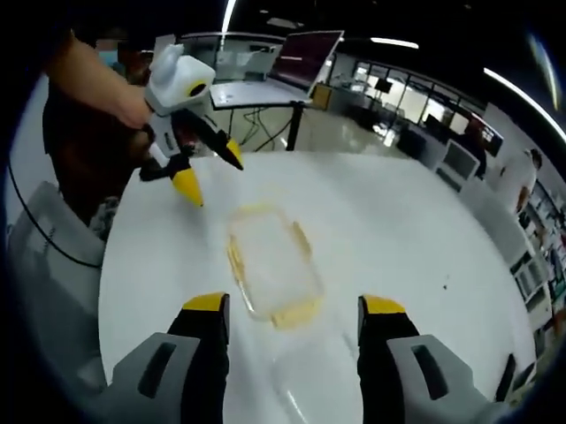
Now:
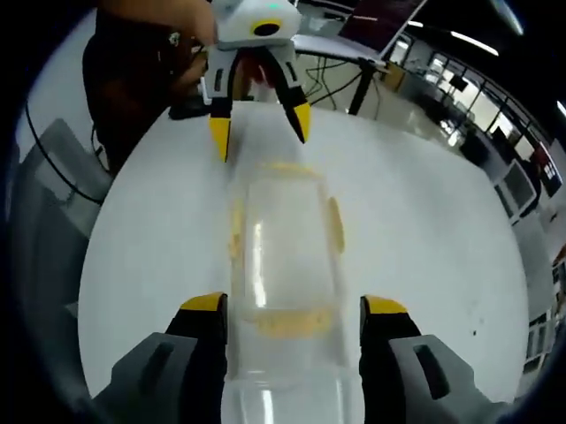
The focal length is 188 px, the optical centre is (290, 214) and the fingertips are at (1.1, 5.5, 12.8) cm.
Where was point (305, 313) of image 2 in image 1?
[302, 302]
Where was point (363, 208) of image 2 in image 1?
[318, 224]
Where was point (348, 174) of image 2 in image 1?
[299, 202]
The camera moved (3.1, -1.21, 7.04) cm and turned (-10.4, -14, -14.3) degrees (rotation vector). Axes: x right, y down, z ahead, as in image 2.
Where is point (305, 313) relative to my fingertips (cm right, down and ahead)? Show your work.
In image 1: (302, 302)
Lens distortion: small
Corrected for the turn = (302, 302) rotated by (10.4, 14, 14.3) degrees = (329, 271)
Shift in y = 271 - 313 = -42 px
Pixels from centre = 271 - 214 = 57 px
Depth = (focal length * move down - pixels from centre * move ahead) / shift = (188 * (-1.21) - 57 * 7.04) / (-42) = (-227.48 - 401.28) / (-42) = -628.76 / (-42) = 15.0 cm
Right of the camera: about 1.3 cm
Down from the camera: about 8.7 cm
Offset = (right, down, depth) - fingertips = (1.3, 8.7, 15.0) - (1.1, 5.5, 12.8) = (0.2, 3.2, 2.2) cm
Would closing now pinch that exact spot? no
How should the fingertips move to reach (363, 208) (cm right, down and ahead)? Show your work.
In image 1: (318, 224)
Lens distortion: small
Corrected for the turn = (318, 224) rotated by (10.4, 14, 14.3) degrees = (368, 203)
Shift in x = 368 - 363 = 5 px, too small to triangulate
Depth: about 23.6 cm
Right of the camera: about 9.6 cm
Down from the camera: about -0.9 cm
Offset = (right, down, depth) - fingertips = (9.6, -0.9, 23.6) - (1.1, 5.5, 12.8) = (8.5, -6.4, 10.8) cm
Would closing now pinch that exact spot? no
